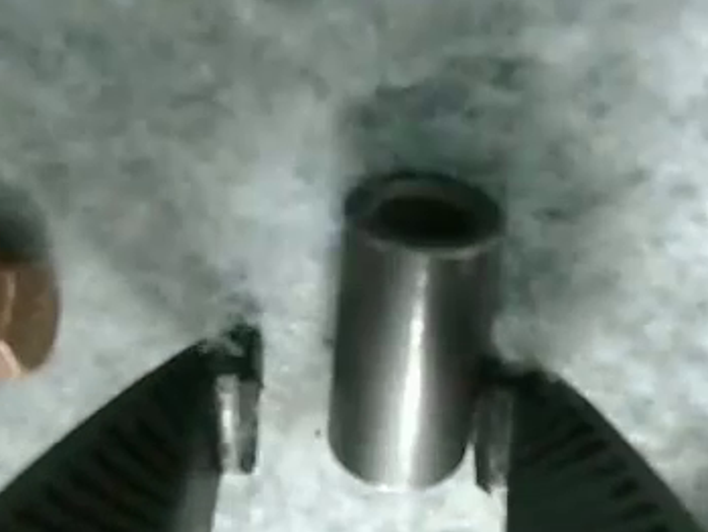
> how long the sleeve seen at (416, 329) is? I need it in millimetres. Answer in a sentence.
The overall length of the sleeve seen at (416, 329) works out to 37mm.
> Please report the distance between the lens and the sleeve seen at (416, 329). I need it in millimetres. Answer in a sentence.
The sleeve seen at (416, 329) lies at roughly 94mm from the camera.
> I'm wondering whether the sleeve seen at (416, 329) is less wide than 30mm. Yes or no?
yes
